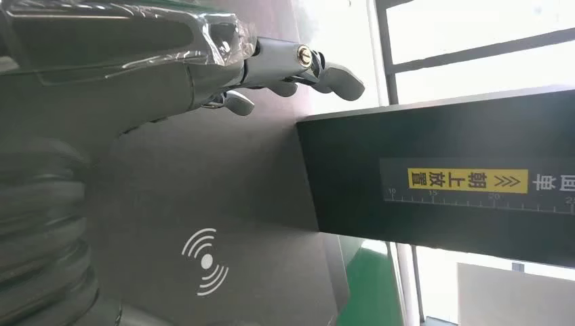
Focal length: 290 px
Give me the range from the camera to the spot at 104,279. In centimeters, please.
17 cm.
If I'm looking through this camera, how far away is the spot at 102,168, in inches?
It's about 7 in away.
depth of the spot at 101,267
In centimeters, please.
About 17 cm.
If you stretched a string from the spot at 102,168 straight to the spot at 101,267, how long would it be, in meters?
~0.06 m
